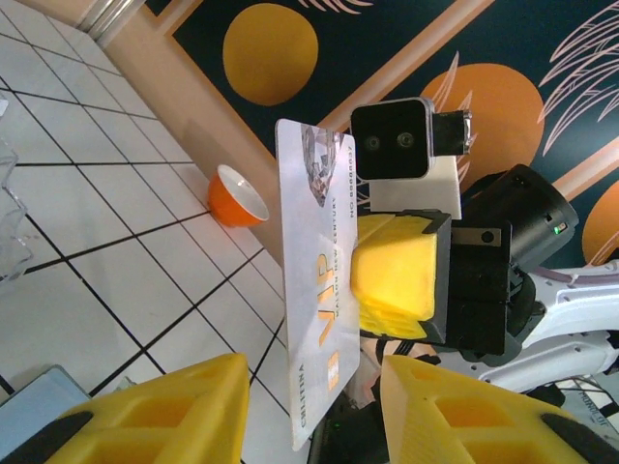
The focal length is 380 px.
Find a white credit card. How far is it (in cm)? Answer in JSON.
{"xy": [314, 157], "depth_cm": 10.5}
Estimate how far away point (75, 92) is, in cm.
50.8
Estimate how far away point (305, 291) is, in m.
0.102
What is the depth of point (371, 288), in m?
0.135
